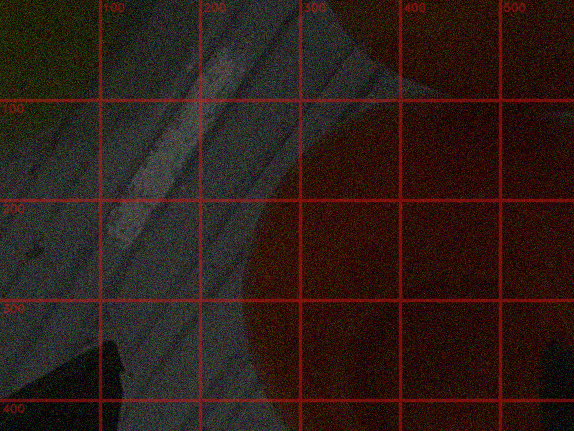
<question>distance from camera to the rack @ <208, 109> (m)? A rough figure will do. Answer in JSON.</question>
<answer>{"estimate_m": 0.24}</answer>
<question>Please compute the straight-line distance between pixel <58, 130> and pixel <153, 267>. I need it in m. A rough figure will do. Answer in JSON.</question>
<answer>{"estimate_m": 0.05}</answer>
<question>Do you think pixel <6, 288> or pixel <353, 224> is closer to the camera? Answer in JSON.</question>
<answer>{"estimate": "pixel <353, 224>"}</answer>
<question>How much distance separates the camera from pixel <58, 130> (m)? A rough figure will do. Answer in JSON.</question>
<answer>{"estimate_m": 0.25}</answer>
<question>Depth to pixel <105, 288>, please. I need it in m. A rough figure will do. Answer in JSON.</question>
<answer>{"estimate_m": 0.25}</answer>
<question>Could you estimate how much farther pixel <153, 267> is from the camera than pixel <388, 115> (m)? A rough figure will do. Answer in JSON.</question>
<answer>{"estimate_m": 0.07}</answer>
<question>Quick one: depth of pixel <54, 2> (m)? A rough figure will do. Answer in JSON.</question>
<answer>{"estimate_m": 0.19}</answer>
